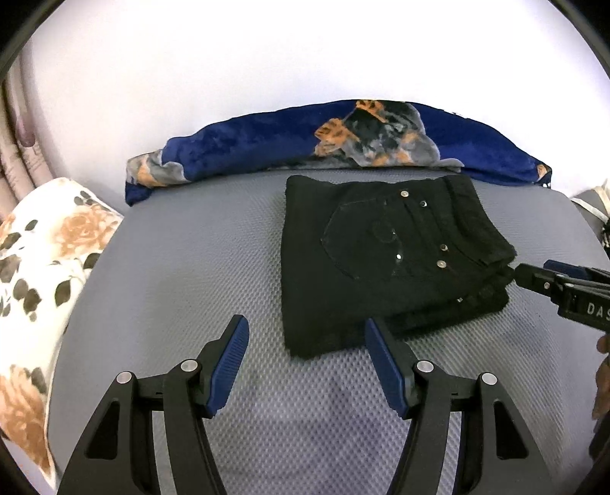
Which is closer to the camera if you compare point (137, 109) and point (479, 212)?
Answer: point (479, 212)
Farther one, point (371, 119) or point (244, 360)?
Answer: point (371, 119)
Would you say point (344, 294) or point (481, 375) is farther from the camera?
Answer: point (344, 294)
